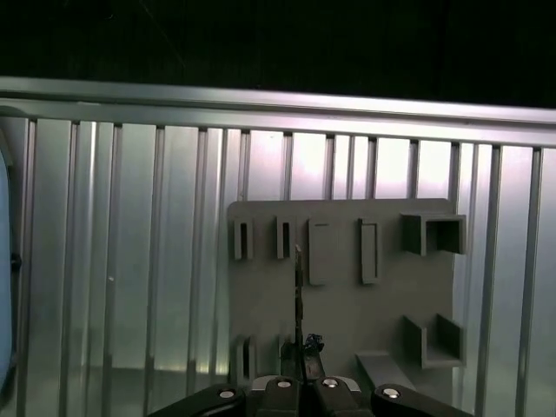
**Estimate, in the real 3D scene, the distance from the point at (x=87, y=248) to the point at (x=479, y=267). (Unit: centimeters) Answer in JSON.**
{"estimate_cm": 37.0}

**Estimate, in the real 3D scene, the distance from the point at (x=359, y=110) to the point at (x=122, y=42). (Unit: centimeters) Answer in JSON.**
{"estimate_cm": 109.5}

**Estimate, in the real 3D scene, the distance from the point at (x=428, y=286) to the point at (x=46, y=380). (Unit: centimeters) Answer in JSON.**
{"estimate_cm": 36.9}

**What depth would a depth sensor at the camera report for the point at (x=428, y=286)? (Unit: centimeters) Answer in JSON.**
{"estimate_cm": 31.9}

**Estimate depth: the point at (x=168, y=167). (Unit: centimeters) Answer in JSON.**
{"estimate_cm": 31.8}

